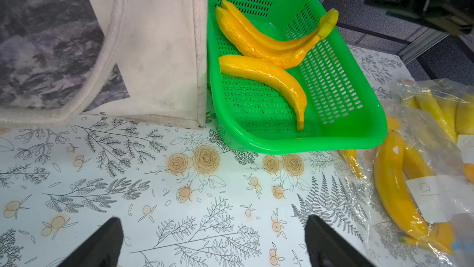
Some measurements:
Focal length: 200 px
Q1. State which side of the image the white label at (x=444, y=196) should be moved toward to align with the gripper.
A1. Left

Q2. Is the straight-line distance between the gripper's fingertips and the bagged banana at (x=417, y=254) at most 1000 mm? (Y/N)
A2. Y

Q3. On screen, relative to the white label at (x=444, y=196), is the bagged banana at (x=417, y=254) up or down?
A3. Down

